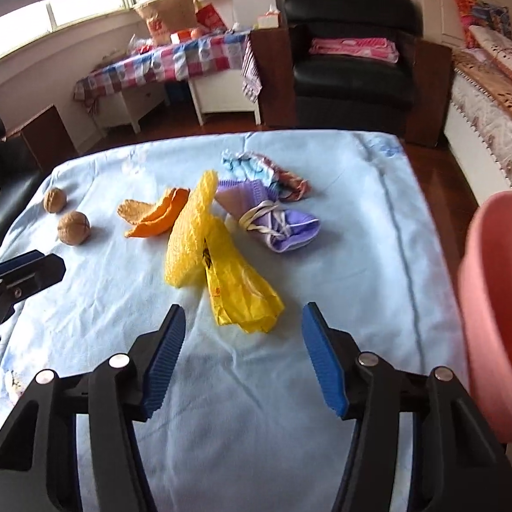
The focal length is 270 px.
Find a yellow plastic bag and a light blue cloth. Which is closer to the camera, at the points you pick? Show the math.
Yellow plastic bag: at (243, 299), depth ~ 15.1 cm
Light blue cloth: at (243, 432), depth ~ 12.2 cm
Comparison: 12.2 < 15.1
Answer: light blue cloth
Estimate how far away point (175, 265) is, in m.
0.178
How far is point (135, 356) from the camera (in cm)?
8.1
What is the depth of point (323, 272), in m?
0.183
